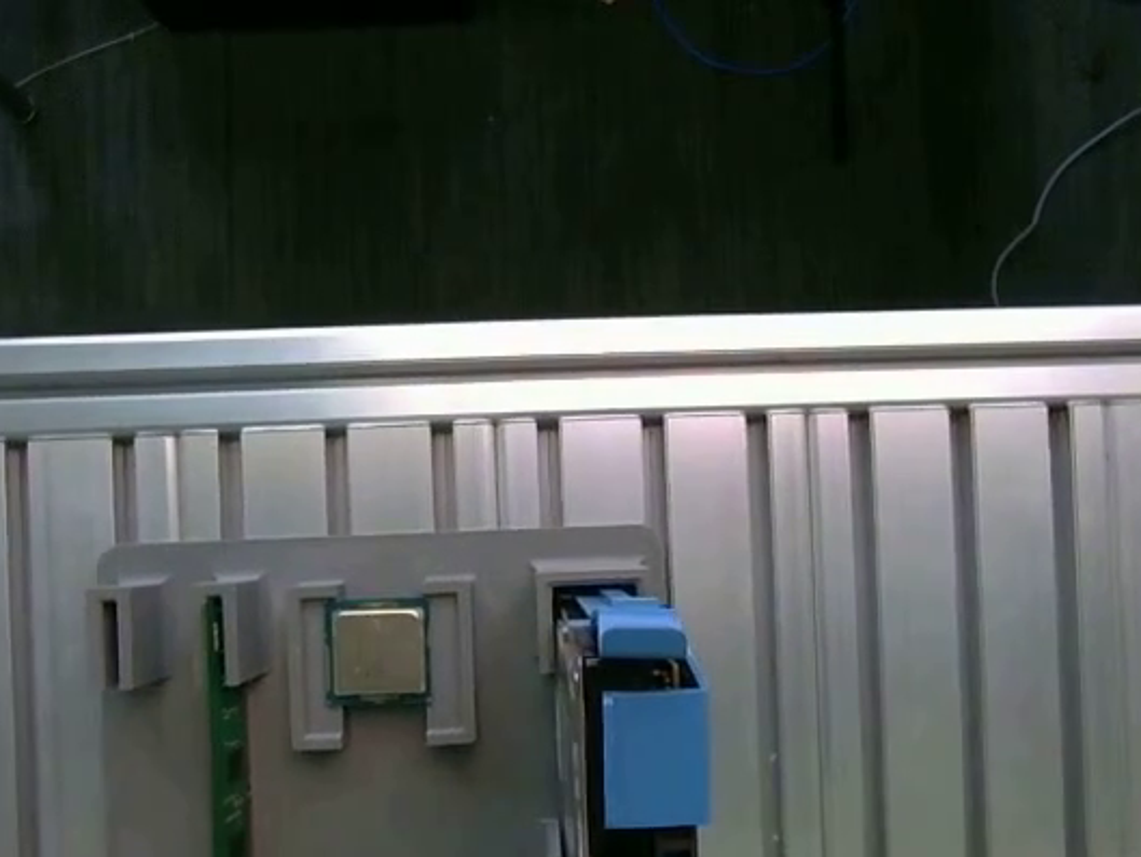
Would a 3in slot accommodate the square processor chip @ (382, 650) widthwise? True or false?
True
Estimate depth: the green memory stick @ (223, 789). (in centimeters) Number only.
28.7
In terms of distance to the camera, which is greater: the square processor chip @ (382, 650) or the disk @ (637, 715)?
square processor chip
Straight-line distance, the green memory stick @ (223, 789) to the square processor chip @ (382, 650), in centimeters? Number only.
7.0
